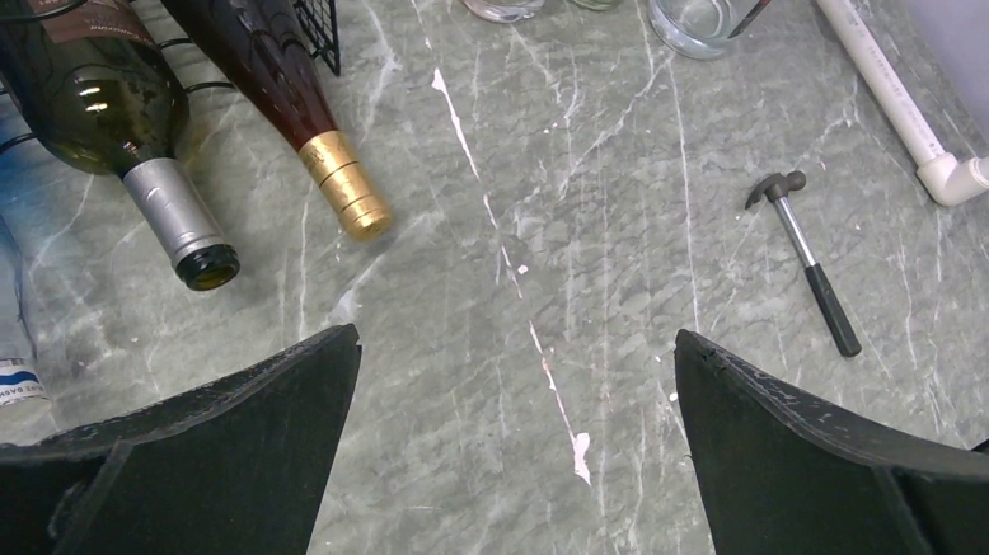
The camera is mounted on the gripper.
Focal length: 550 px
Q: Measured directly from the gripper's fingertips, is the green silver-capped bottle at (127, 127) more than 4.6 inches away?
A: yes
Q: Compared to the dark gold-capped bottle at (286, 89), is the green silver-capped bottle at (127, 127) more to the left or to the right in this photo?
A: left
